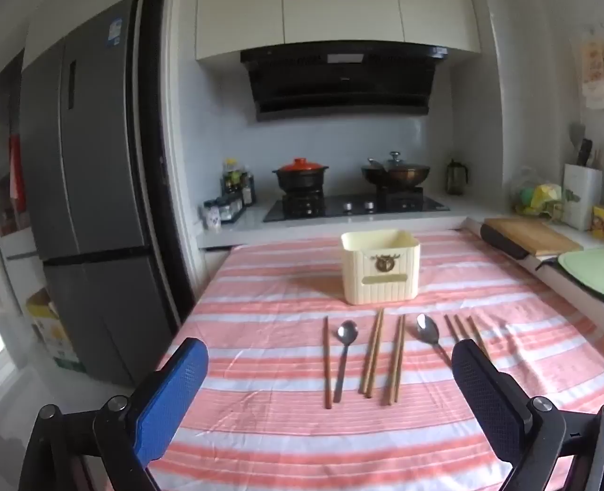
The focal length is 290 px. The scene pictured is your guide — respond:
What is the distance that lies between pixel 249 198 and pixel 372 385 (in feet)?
3.959

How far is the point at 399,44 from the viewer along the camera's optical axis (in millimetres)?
952

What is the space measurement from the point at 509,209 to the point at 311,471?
122.2cm

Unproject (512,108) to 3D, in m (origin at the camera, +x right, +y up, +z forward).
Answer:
(0.857, 0.590, 0.883)

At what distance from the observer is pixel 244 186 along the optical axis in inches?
56.00

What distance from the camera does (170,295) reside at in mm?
1052

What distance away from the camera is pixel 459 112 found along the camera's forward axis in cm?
126.8

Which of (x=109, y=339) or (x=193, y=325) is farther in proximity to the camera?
(x=109, y=339)

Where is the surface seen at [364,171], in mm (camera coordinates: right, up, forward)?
(265, 320, 1207)

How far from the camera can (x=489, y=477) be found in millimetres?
192

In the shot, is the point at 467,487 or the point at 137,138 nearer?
the point at 467,487

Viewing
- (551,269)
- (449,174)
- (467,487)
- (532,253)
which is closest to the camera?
(467,487)

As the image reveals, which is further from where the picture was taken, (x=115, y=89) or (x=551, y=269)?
(x=115, y=89)

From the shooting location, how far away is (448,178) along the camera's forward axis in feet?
4.556

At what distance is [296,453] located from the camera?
0.935 ft

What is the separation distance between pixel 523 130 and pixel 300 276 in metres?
1.105

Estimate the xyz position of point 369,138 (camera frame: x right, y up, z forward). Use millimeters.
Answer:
(348, 565, 1437)

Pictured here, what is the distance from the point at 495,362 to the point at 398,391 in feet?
0.583

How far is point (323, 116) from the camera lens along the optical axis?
1.412 meters

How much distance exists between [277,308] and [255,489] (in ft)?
1.328

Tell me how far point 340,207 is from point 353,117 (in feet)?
1.813

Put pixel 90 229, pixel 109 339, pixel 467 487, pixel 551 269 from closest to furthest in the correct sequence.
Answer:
pixel 467 487 < pixel 551 269 < pixel 90 229 < pixel 109 339

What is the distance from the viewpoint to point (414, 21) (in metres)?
0.896
